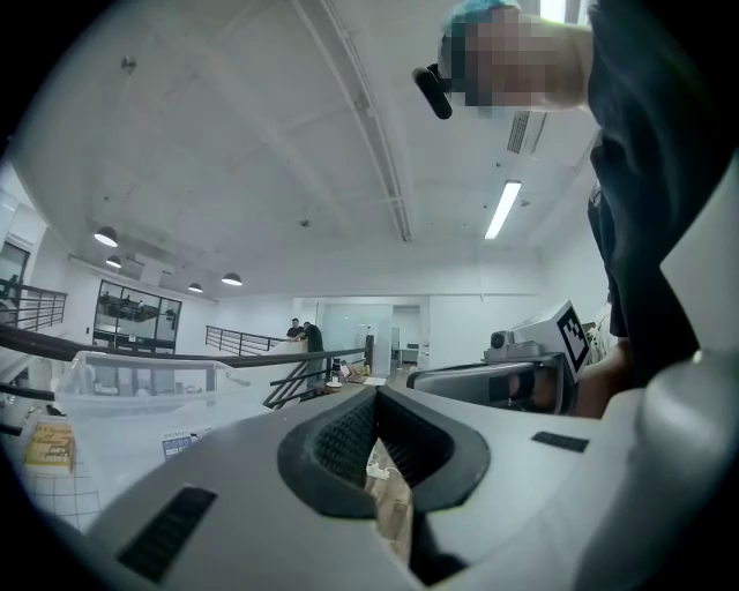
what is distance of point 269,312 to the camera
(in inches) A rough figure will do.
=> 187 in.
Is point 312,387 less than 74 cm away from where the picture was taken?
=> No.
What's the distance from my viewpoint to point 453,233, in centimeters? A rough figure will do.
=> 336 cm.
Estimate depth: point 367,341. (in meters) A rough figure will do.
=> 3.56 m.
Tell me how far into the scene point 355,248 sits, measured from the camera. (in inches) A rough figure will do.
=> 158 in.
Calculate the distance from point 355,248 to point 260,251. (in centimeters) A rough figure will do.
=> 307 cm.
